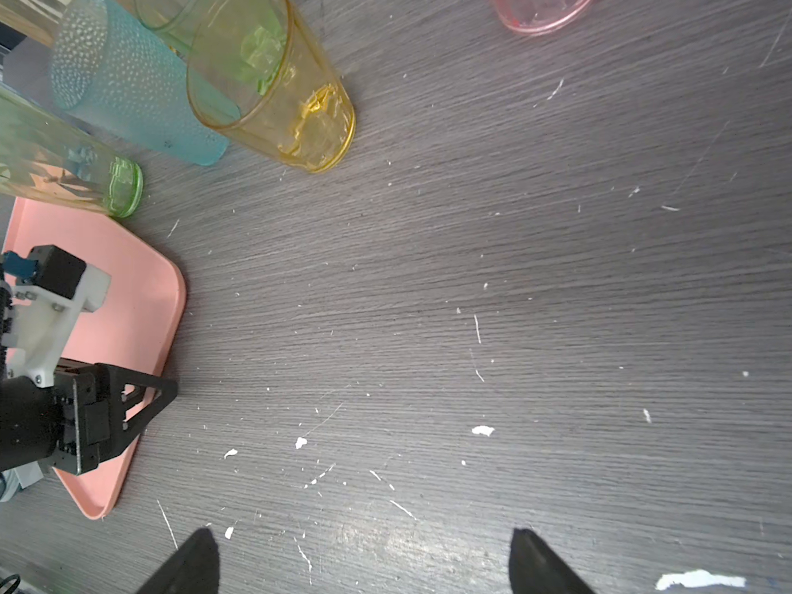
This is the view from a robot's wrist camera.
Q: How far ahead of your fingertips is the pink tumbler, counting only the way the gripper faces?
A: 7.7 in.
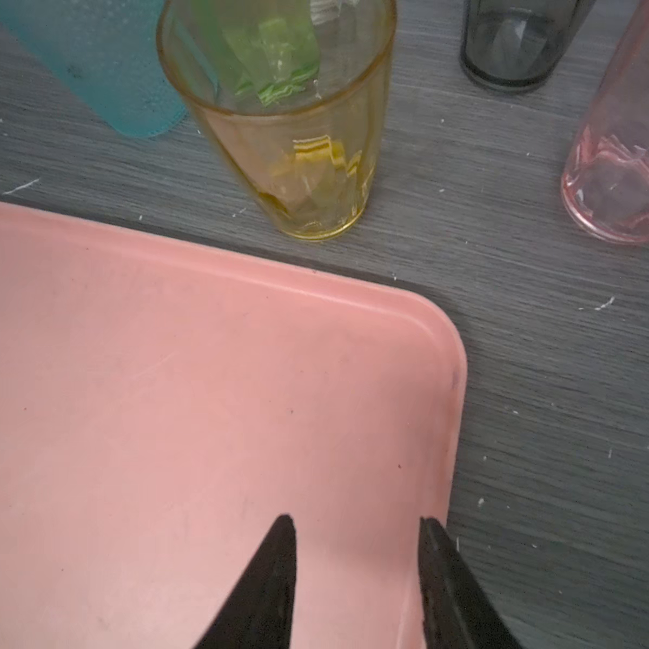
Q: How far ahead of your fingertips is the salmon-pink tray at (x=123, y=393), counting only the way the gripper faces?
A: 3.4 in.
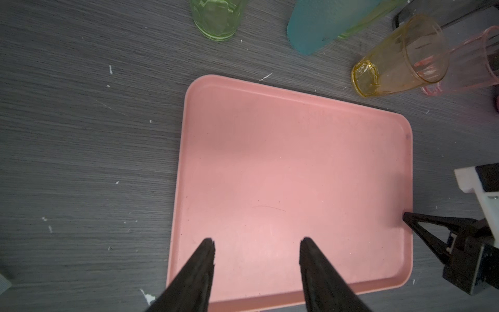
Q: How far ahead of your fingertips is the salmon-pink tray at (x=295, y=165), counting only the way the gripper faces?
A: 6.2 in.
